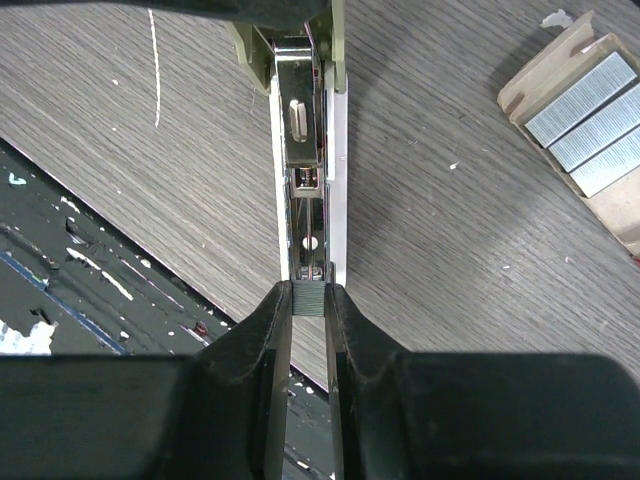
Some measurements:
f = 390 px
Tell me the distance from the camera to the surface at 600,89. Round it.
Maybe 14 cm.
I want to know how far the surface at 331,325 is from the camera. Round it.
Roughly 11 cm.
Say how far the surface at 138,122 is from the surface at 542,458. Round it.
About 22 cm.
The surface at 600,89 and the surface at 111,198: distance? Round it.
Best guess: 23 cm.
